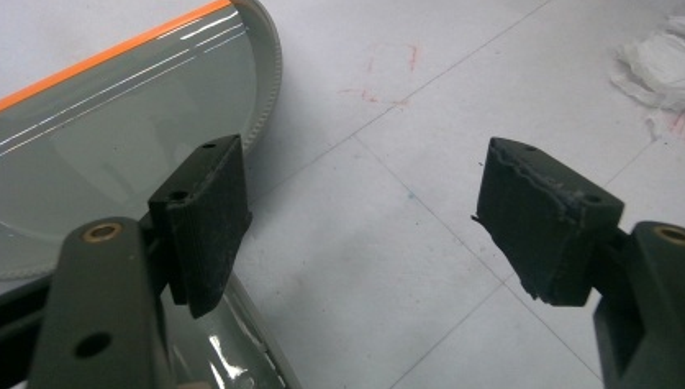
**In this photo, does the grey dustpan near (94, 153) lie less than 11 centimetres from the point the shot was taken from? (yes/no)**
no

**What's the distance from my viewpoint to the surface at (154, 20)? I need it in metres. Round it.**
0.22 metres

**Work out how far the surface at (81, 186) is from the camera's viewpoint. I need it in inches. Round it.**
7 inches

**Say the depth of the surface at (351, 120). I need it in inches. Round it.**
7 inches

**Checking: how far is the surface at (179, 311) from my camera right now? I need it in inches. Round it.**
5 inches

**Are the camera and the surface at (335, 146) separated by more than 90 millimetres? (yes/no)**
yes

